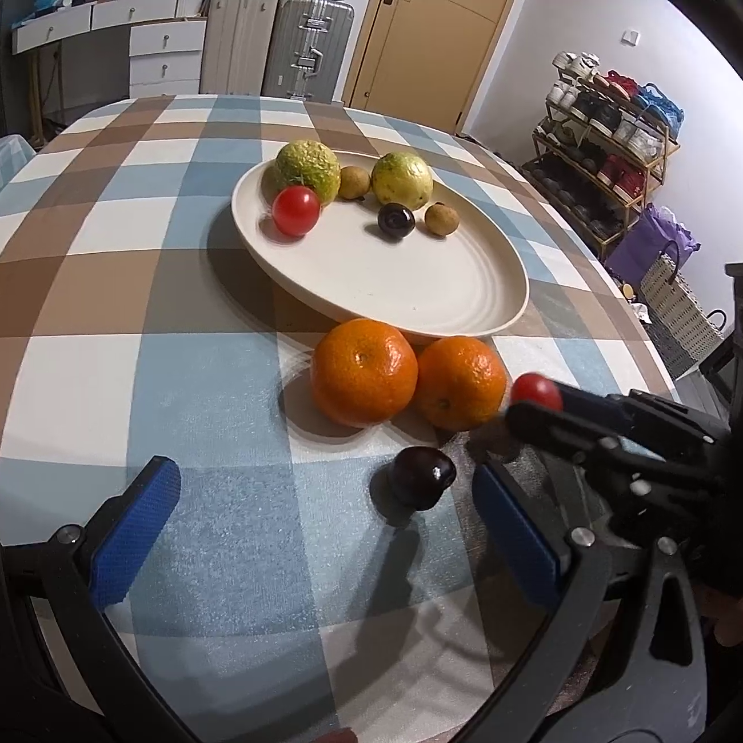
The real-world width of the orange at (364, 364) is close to 4 cm.
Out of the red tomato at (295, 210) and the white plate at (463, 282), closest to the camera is the red tomato.
